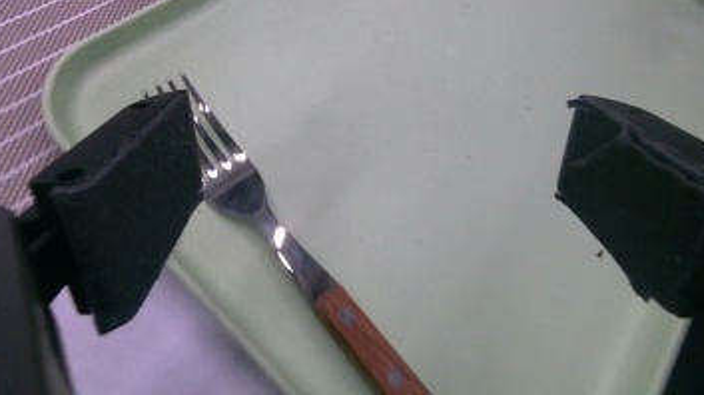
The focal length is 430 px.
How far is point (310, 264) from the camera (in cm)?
17.3
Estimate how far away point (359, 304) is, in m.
0.172
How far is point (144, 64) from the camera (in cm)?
19.2
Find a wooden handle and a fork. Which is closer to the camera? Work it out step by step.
Wooden handle: pixel (377, 360), depth ≈ 15.6 cm
Fork: pixel (232, 180), depth ≈ 18.0 cm
Compare the depths: 15.6 < 18.0
Closer: wooden handle
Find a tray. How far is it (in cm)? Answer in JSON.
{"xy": [387, 48], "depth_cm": 22.9}
